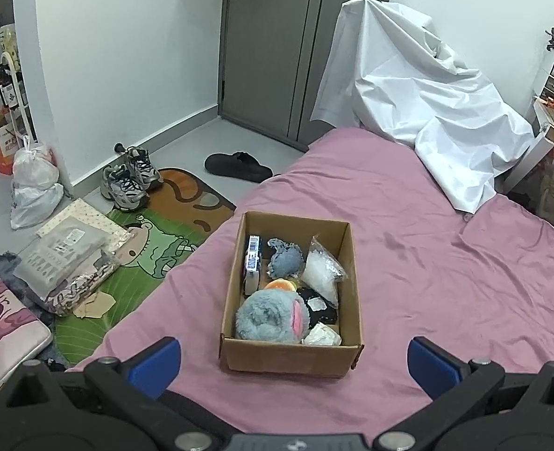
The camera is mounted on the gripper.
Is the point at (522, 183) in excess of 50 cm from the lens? Yep.
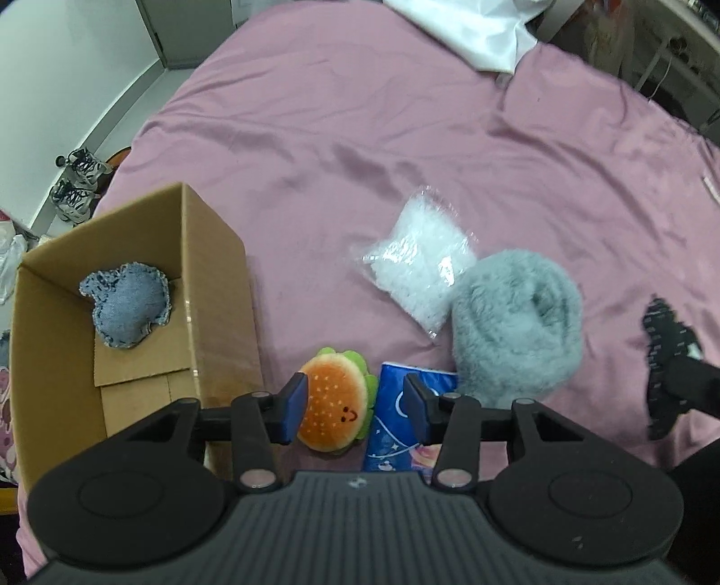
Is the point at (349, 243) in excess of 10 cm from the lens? Yep.
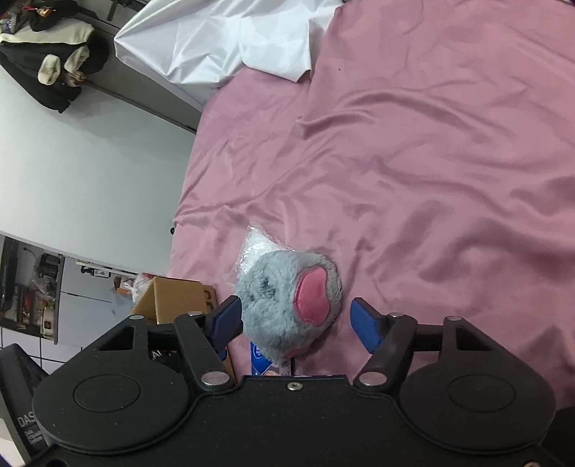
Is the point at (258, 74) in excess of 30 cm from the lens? Yep.
